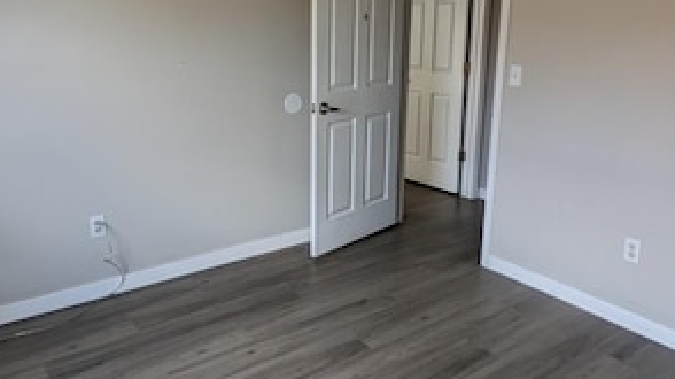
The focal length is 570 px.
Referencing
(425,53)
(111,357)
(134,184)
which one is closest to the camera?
(111,357)

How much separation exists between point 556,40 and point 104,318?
8.40 feet

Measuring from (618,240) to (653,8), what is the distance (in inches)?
41.8

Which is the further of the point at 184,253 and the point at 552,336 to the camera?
the point at 184,253

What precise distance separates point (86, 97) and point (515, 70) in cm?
214

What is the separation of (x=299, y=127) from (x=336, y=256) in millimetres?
816

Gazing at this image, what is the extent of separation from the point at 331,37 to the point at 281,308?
4.87ft

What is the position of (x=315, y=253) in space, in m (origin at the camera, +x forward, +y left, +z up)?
(3.44, 0.13, -0.37)

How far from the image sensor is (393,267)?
335 cm

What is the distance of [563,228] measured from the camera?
292cm

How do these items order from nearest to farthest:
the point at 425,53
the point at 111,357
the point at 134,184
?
the point at 111,357 → the point at 134,184 → the point at 425,53

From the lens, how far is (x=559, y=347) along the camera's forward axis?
8.42ft

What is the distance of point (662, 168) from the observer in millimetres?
2484

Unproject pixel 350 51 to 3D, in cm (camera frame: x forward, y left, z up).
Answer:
(328, -8, 82)

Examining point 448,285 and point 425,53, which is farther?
point 425,53

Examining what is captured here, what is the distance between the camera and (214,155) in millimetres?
3160

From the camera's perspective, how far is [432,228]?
395 cm

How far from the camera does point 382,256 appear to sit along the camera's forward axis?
350cm

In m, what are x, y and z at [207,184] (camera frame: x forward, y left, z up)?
(3.18, 0.72, 0.04)

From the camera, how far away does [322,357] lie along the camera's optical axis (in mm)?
2476

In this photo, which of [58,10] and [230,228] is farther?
[230,228]

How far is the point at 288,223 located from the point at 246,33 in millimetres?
1205

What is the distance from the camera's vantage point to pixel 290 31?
3258 mm
